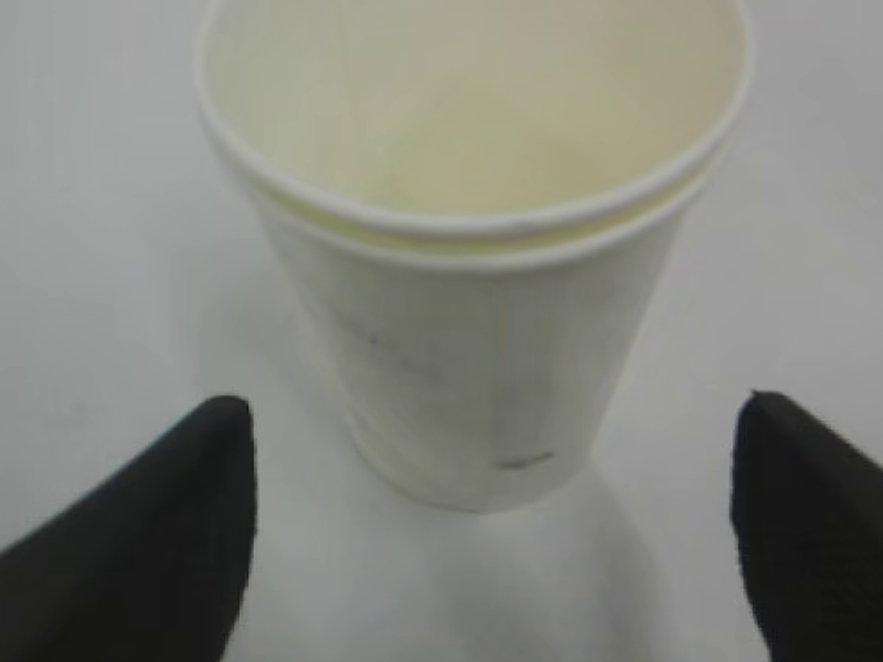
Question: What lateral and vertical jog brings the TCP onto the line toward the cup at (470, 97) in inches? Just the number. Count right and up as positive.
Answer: -0.2, 1.5

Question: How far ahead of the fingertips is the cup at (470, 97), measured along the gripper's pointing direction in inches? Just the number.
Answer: 2.4

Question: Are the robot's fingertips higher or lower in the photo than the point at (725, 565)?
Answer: higher

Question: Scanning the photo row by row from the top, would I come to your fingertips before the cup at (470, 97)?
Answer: no

